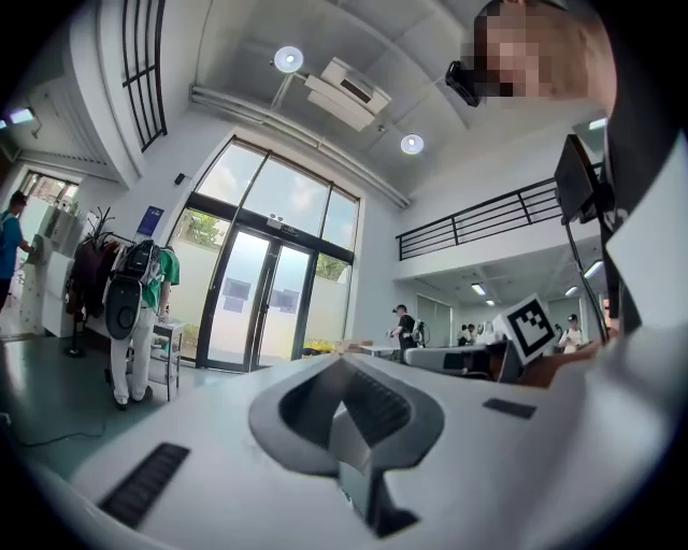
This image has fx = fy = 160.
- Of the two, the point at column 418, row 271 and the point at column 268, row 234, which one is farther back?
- The point at column 418, row 271
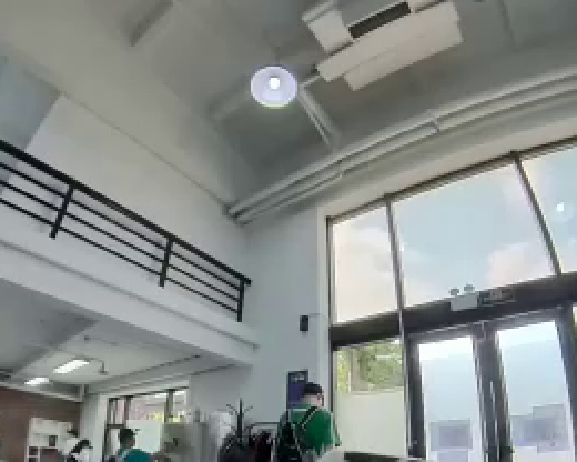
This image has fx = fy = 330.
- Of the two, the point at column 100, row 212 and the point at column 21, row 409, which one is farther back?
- The point at column 21, row 409
